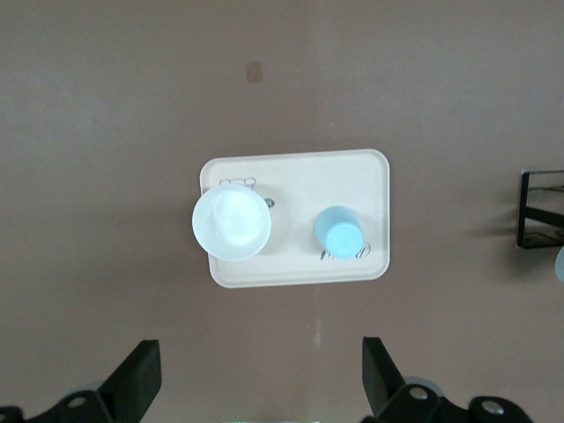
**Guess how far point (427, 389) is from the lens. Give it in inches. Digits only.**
4.1

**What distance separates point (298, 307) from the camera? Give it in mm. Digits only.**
605

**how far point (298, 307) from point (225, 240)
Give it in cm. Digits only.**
17.9

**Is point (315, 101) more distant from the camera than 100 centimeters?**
nope

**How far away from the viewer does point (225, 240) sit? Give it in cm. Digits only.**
55.7

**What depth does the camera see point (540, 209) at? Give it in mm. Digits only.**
524

